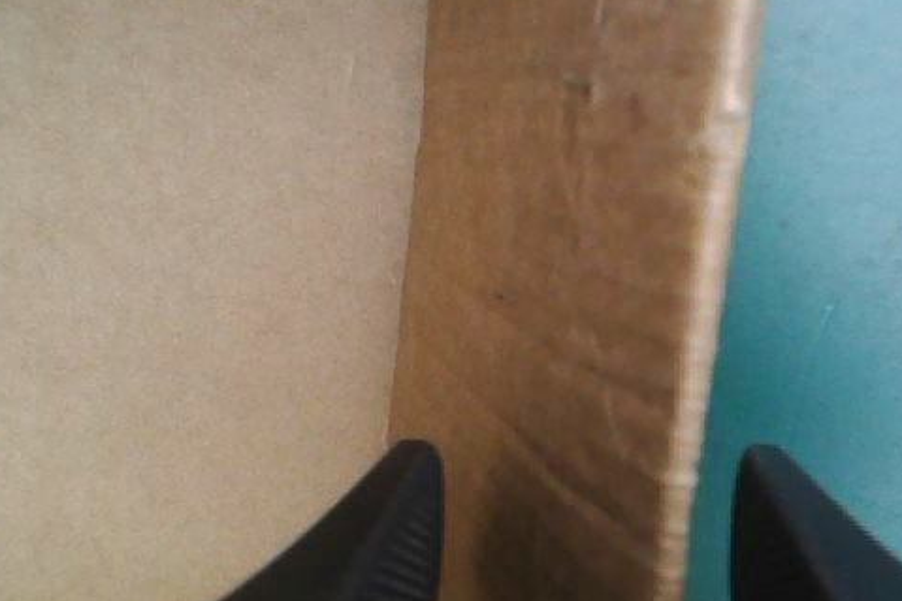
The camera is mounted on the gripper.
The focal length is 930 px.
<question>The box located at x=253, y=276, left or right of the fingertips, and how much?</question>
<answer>For the box located at x=253, y=276: 69 millimetres left.</answer>
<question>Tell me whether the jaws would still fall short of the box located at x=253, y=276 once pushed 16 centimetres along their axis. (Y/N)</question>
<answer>N</answer>
